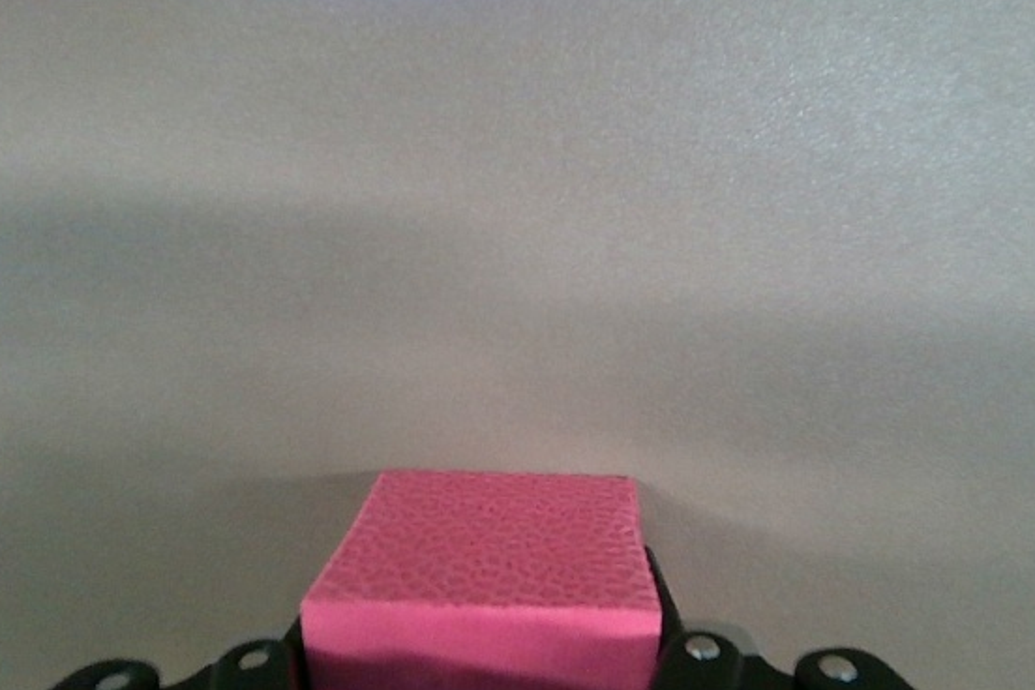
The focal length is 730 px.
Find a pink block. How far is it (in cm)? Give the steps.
Position in the image: (480, 619)
Edges: (302, 615), (660, 615)
Apparent span = 660 − 302 = 358 px
Physical span ≈ 5.6 cm
Depth = focal length × physical span ÷ apparent span = 730 × 5.6 ÷ 358 = 11.4 cm
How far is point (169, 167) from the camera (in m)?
0.16
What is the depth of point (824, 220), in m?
0.16
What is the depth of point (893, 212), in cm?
16.1
